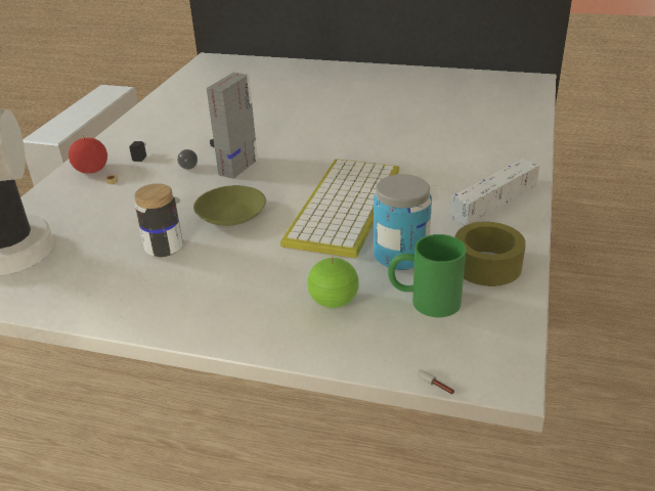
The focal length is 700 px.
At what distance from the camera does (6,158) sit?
103.1 cm

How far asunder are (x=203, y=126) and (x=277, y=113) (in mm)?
174

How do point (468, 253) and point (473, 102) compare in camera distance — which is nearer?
point (468, 253)

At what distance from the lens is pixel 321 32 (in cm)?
185.0

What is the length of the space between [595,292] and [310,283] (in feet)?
5.421

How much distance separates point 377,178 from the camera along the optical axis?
1307 mm

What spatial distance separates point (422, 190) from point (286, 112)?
0.661 meters

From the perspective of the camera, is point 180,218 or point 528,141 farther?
point 528,141

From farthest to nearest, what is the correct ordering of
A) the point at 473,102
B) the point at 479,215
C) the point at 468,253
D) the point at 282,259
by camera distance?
the point at 473,102 → the point at 479,215 → the point at 282,259 → the point at 468,253

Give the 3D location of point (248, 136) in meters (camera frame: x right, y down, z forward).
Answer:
(-0.154, -0.212, 1.366)

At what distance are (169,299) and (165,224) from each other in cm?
12.8

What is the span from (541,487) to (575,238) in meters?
1.159

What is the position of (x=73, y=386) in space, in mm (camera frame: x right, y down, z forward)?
(-754, 417, 2084)

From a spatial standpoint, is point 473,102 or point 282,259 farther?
point 473,102

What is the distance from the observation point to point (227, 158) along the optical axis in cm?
133.4

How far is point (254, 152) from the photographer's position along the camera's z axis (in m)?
1.400

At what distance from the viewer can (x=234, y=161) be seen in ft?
4.412

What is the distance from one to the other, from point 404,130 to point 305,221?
1.421ft

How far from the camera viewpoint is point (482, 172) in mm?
1342

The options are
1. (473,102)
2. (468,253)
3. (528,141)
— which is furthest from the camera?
(473,102)

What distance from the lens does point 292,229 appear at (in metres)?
1.168

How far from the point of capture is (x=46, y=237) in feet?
3.772

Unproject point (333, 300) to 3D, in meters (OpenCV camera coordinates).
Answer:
(0.008, 0.077, 0.985)
